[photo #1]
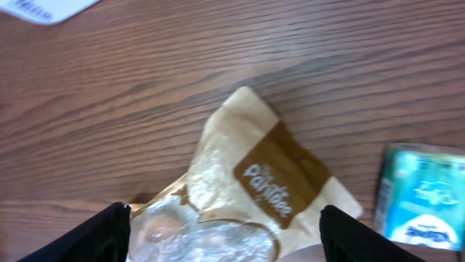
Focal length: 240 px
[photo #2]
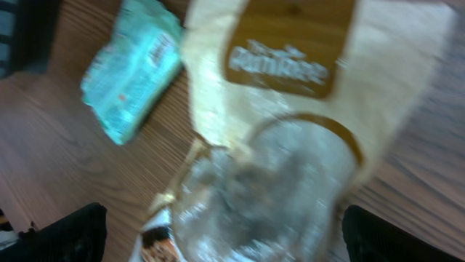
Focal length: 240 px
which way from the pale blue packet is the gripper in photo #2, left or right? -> Right.
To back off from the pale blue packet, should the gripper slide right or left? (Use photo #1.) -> Left.
